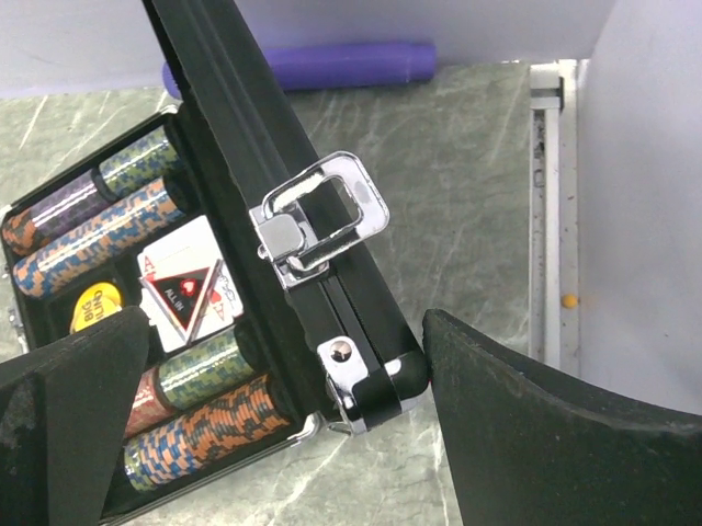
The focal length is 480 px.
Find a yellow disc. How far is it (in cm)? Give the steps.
Position in the image: (99, 301)
Opposite edges: (73, 314), (119, 290)
Apparent span = √((119 − 73)² + (314 − 290)²) = 52 px
Physical span ≈ 4.8 cm
Depth = focal length × physical span ÷ apparent span = 480 × 4.8 ÷ 52 = 44.3 cm
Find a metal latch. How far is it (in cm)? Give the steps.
Position in the image: (299, 254)
Opposite edges: (291, 178), (338, 253)
Apparent span = √((338 − 291)² + (253 − 178)²) = 89 px
Physical span ≈ 2.7 cm
Depth = focal length × physical span ÷ apparent span = 480 × 2.7 ÷ 89 = 14.6 cm
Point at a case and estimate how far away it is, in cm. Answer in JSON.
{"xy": [328, 362], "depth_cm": 13.6}
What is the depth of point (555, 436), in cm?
7.2
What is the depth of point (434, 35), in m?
0.363
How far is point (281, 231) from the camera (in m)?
0.138
